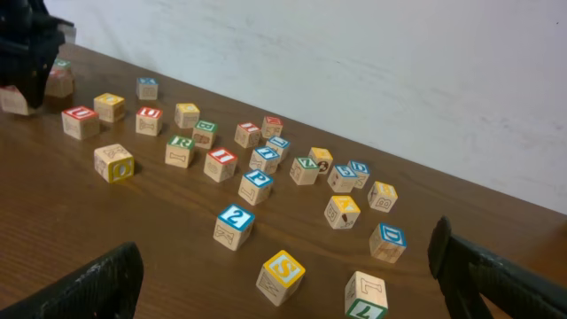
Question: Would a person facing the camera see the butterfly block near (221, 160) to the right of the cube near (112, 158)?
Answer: No

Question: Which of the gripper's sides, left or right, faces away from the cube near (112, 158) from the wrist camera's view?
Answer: Right

